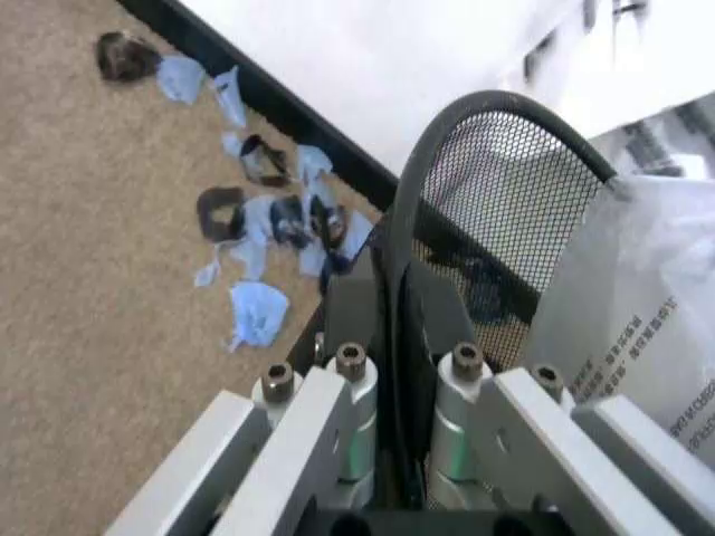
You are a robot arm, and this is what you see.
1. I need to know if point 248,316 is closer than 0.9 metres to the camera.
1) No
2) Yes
2
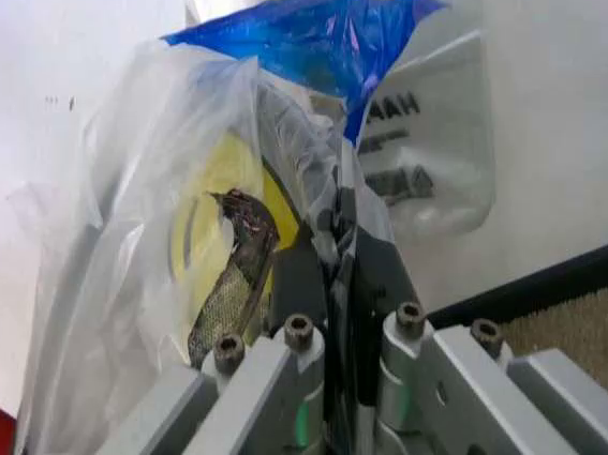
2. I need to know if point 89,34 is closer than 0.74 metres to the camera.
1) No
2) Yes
2
